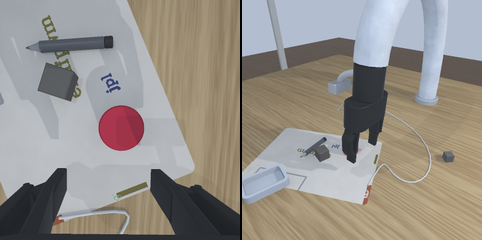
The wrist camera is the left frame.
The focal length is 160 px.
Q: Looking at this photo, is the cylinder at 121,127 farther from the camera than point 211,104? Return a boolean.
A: false
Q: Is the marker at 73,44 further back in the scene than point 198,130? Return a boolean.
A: false
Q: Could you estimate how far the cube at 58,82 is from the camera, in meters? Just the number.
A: 0.144
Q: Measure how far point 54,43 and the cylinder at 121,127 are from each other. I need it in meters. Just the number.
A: 0.113
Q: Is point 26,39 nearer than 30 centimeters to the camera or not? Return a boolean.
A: true
